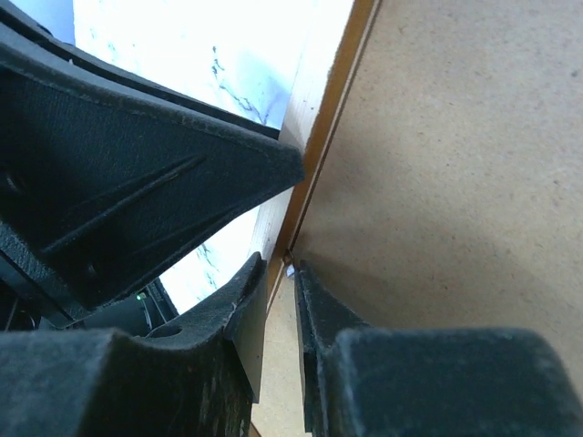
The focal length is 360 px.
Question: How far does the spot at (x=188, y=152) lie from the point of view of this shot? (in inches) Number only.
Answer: 4.0

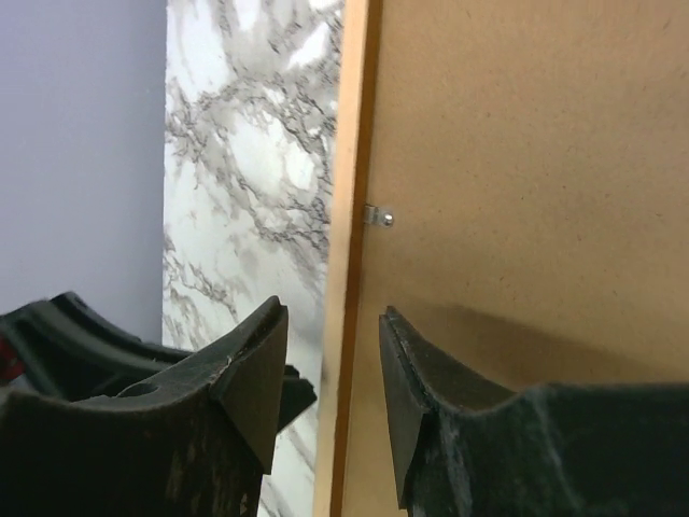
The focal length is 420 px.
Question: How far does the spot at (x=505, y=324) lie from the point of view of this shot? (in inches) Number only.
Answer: 5.7

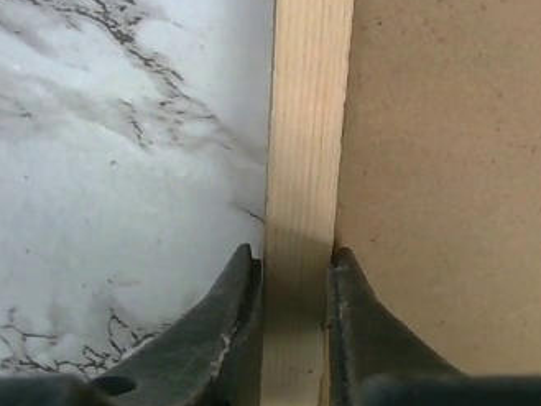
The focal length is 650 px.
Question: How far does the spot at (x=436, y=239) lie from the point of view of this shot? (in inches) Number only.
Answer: 6.2

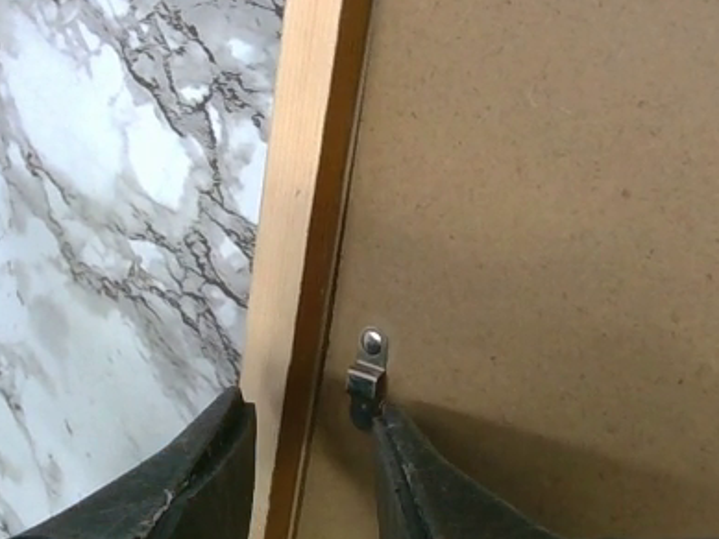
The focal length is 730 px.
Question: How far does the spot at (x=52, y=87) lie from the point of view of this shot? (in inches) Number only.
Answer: 9.5

